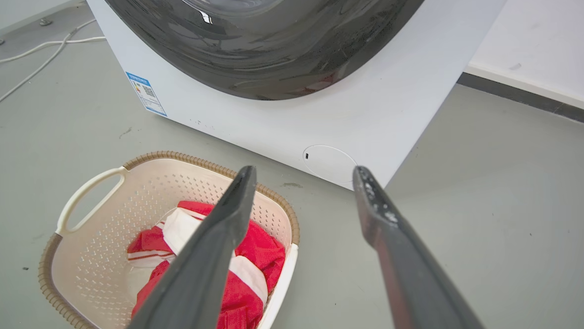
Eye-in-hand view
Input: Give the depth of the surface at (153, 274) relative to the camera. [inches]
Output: 16.4 in from the camera.
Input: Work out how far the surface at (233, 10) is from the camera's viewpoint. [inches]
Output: Estimated at 12.8 in.
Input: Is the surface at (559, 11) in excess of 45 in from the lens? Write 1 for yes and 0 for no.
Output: 0
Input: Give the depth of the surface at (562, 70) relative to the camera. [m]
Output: 0.644 m from the camera.
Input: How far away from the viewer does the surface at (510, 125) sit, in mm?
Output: 710 mm.
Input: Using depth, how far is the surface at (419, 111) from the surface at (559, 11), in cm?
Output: I get 66.7 cm.
